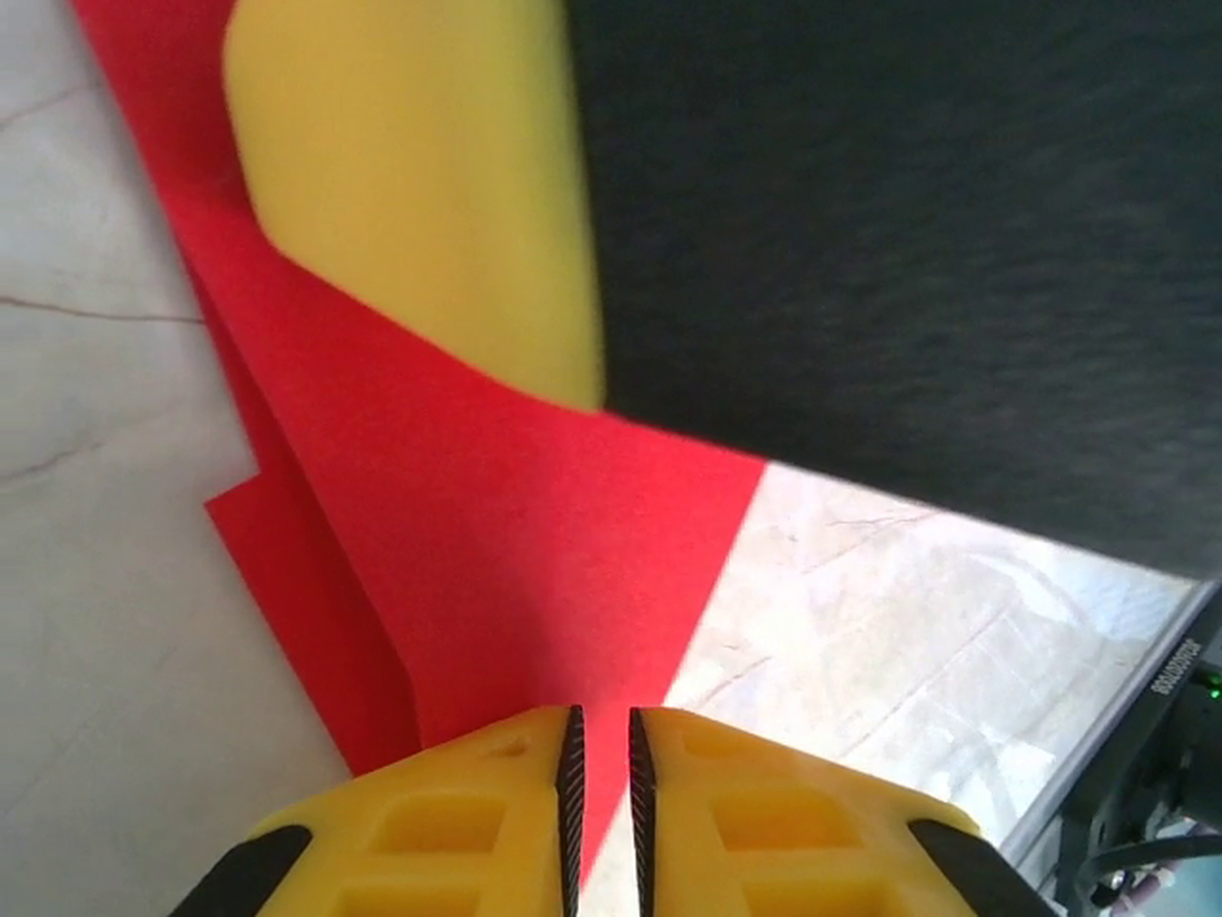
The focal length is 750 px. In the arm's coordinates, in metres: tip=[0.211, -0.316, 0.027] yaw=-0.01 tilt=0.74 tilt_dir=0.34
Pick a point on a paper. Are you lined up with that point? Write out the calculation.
Paper: at (516, 537)
Where the gripper would land, going straight down: (556, 711)
Error right in the picture ≈ -0.005 m
Error up in the picture ≈ 0.026 m
Picture right, in the arm's axes = (cos(yaw), sin(yaw)) = (cos(-0.01), sin(-0.01)) = (1.000, -0.010)
Picture up, in the arm's axes = (-sin(yaw), cos(yaw)) = (0.010, 1.000)
Move = error right × picture right + error up × picture up = -0.005 × (1.000, -0.010) + 0.026 × (0.010, 1.000) = (-0.005, 0.026) m
Target = tip + move = (0.211, -0.316) + (-0.005, 0.026) = (0.206, -0.290) m
Distance to move = √((-0.005)² + 0.026²) = 0.026 m
Lined up (within 0.02 m)? 0.026 ≥ 0.02, so no
